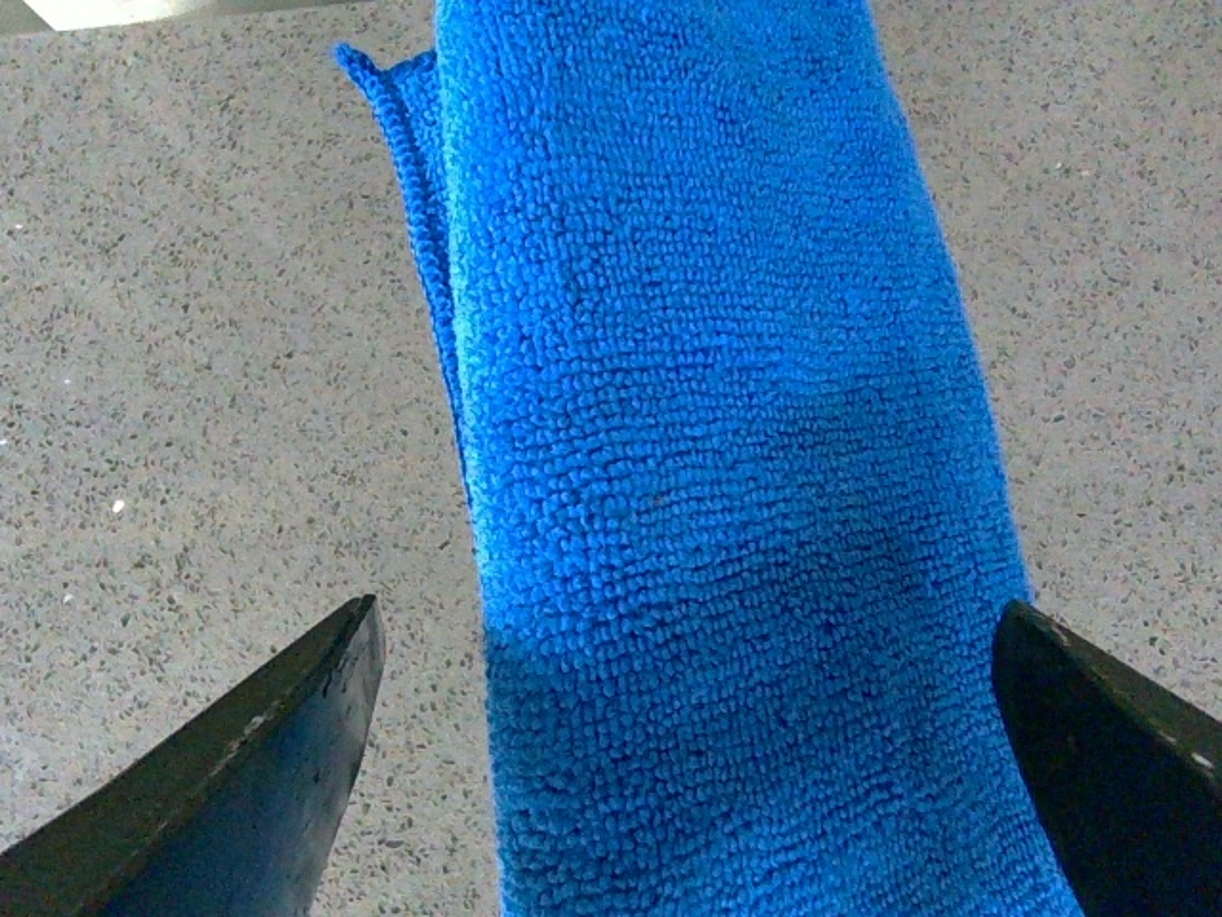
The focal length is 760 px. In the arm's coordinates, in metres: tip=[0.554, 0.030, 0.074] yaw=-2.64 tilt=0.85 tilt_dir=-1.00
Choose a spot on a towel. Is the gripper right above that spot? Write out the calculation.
Towel: at (749, 558)
Spot straight below the gripper: (678, 630)
Offset right in the picture ≈ 0.010 m
Offset up in the picture ≈ 0.009 m
Picture right, in the arm's axes = (cos(yaw), sin(yaw)) = (cos(-2.64), sin(-2.64)) = (-0.877, -0.481)
Picture up, in the arm's axes = (-sin(yaw), cos(yaw)) = (0.481, -0.877)
Move = offset right × picture right + offset up × picture up = 0.010 × (-0.877, -0.481) + 0.009 × (0.481, -0.877) = (-0.004, -0.013) m
Target = tip + move = (0.554, 0.030) + (-0.004, -0.013) = (0.550, 0.017) m
Length of the move = √((-0.004)² + (-0.013)²) = 0.014 m
Lined up (within 0.02 m)? 0.014 < 0.02, so yes
